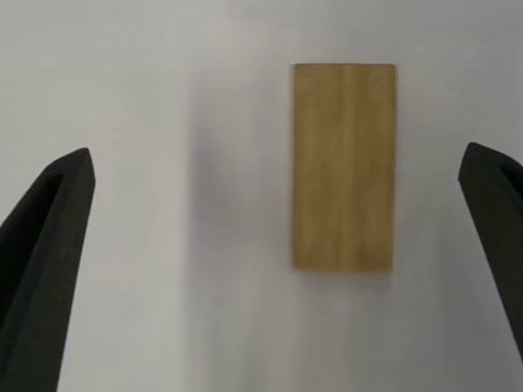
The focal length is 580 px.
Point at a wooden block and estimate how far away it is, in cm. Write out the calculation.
Position in the image: (342, 92)
Endpoints: (342, 270), (345, 64)
Span in pixels = √((345 − 342)² + (270 − 64)²) = 206 px
Real span ≈ 5.6 cm
Distance = focal length × real span ÷ span in pixels = 580 × 5.6 ÷ 206 = 15.8 cm
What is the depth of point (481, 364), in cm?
18.9
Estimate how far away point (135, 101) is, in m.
0.191
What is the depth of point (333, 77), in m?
0.155
